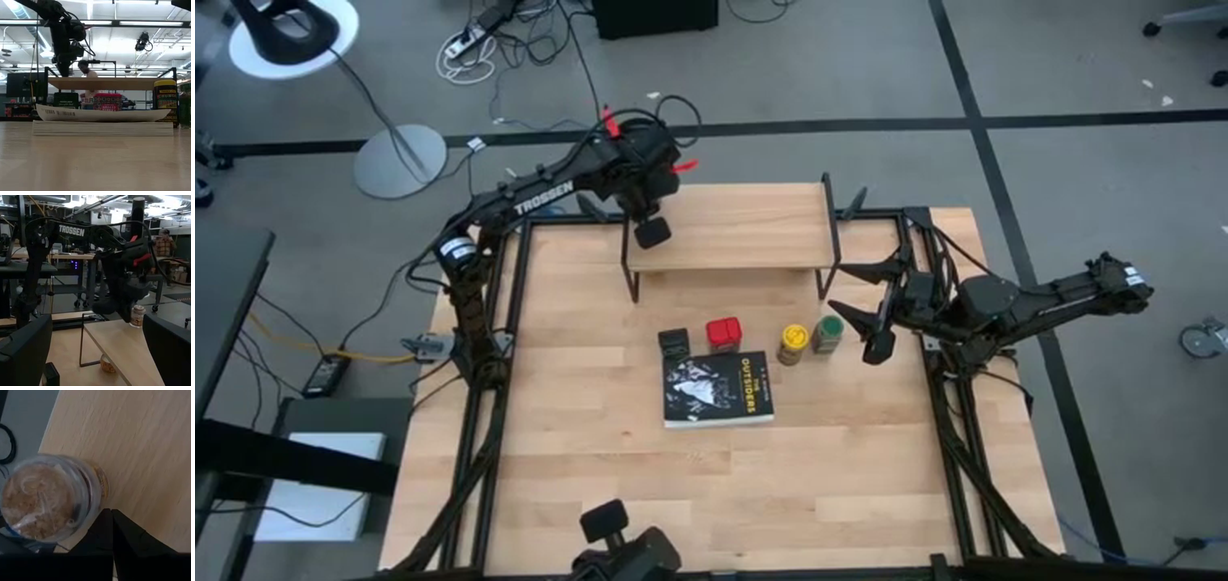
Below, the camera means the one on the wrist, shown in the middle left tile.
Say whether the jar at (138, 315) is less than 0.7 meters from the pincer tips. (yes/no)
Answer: Yes
